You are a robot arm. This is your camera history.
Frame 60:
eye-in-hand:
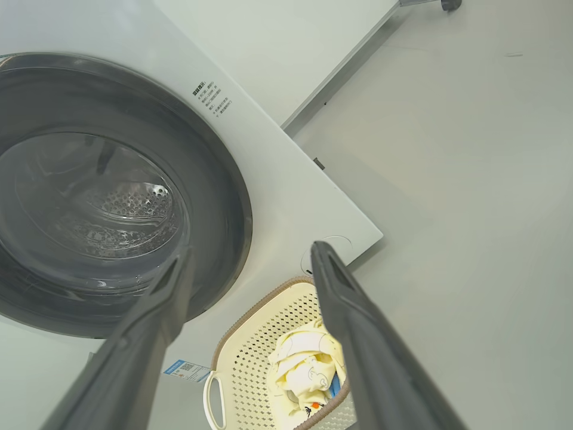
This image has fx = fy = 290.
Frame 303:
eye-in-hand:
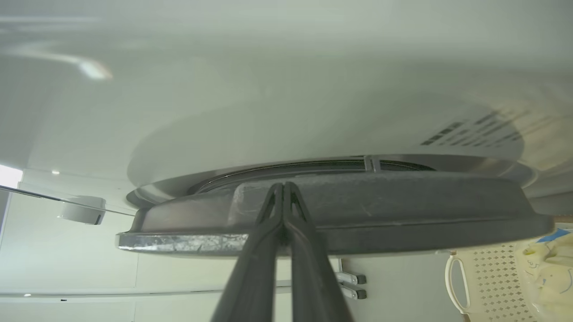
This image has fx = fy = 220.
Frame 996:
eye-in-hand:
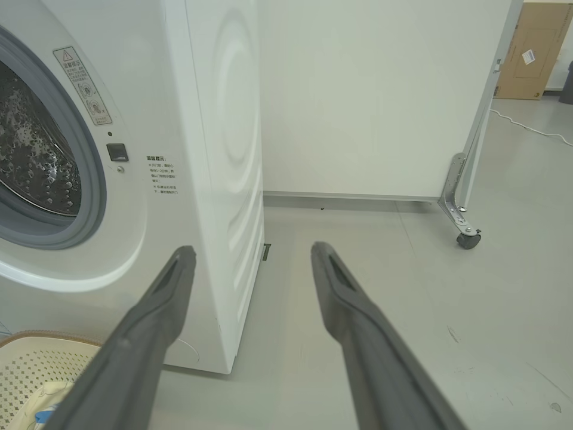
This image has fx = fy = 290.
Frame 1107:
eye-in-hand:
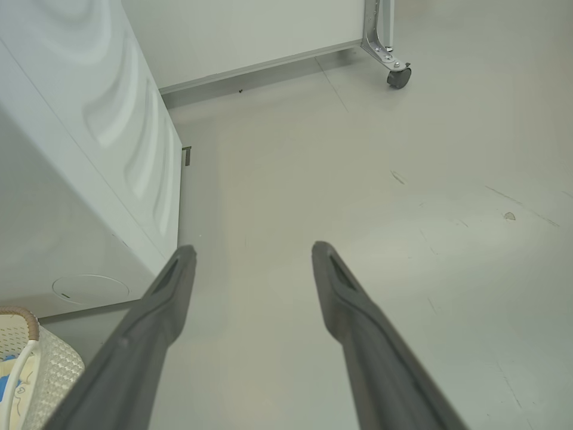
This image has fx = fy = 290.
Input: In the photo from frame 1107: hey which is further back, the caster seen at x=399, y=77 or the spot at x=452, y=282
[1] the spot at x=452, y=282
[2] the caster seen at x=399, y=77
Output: [2]
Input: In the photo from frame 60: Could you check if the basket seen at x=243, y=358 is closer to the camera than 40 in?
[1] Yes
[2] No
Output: [1]
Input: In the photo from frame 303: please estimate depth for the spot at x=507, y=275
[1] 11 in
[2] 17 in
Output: [2]
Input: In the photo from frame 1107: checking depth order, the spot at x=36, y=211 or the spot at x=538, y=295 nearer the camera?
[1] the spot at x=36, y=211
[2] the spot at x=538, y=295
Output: [1]
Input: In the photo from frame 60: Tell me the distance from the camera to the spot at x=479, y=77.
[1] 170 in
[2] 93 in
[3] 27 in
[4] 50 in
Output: [3]
